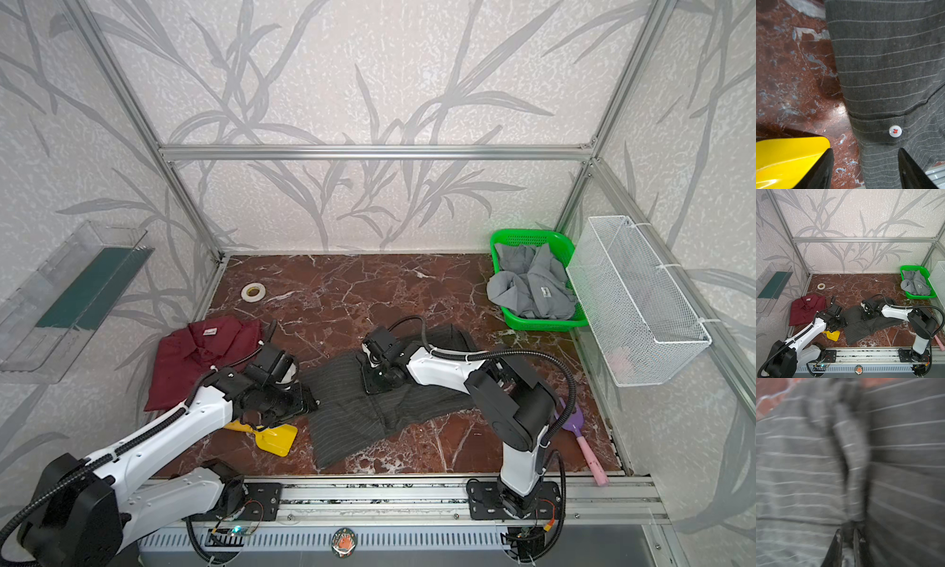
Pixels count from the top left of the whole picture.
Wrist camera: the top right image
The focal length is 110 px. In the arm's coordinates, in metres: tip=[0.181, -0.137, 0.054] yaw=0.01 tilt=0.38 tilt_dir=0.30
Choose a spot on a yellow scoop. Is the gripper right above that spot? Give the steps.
Yellow scoop: at (772, 161)
Where the gripper would land: (851, 123)
Gap right in the picture: about -0.076 m
Gap up in the picture: about -0.004 m
Picture right, in the arm's axes = (cos(yaw), sin(yaw)) = (cos(0.01), sin(0.01)) = (1.000, 0.010)
Picture up, in the arm's axes = (-sin(yaw), cos(yaw)) = (-0.010, 1.000)
Move = gap right * picture right + gap up * picture up = -0.076 * (1.000, 0.010) + (-0.004) * (-0.010, 1.000) = (-0.076, -0.005) m
New position = tip + move = (0.181, -0.137) + (-0.076, -0.005) = (0.105, -0.142) m
Distance to move = sqrt((-0.076)^2 + (-0.005)^2) = 0.076 m
Lined up (within 0.02 m)? 0.076 >= 0.02, so no
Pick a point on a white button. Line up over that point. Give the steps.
White button: at (895, 131)
Where the gripper would land: (851, 123)
Gap right in the picture: about 0.038 m
Gap up in the picture: about 0.007 m (measured in the arm's xy plane; from this camera angle, the point appears below the landing spot)
Picture right, in the arm's axes = (cos(yaw), sin(yaw)) = (cos(0.01), sin(0.01)) = (1.000, 0.010)
Picture up, in the arm's axes = (-sin(yaw), cos(yaw)) = (-0.010, 1.000)
Move = gap right * picture right + gap up * picture up = 0.038 * (1.000, 0.010) + 0.007 * (-0.010, 1.000) = (0.038, 0.007) m
New position = tip + move = (0.181, -0.137) + (0.038, 0.007) = (0.219, -0.130) m
Distance to move = sqrt(0.038^2 + 0.007^2) = 0.039 m
Already lined up (within 0.02 m)? 0.039 >= 0.02, so no
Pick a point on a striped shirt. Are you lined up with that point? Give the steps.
Striped shirt: at (895, 65)
Where the gripper would land: (851, 123)
Gap right in the picture: about 0.034 m
Gap up in the picture: about 0.071 m
Picture right, in the arm's axes = (cos(yaw), sin(yaw)) = (cos(0.01), sin(0.01)) = (1.000, 0.010)
Picture up, in the arm's axes = (-sin(yaw), cos(yaw)) = (-0.010, 1.000)
Move = gap right * picture right + gap up * picture up = 0.034 * (1.000, 0.010) + 0.071 * (-0.010, 1.000) = (0.033, 0.071) m
New position = tip + move = (0.181, -0.137) + (0.033, 0.071) = (0.214, -0.066) m
Distance to move = sqrt(0.033^2 + 0.071^2) = 0.078 m
Lined up (within 0.02 m)? 0.078 >= 0.02, so no
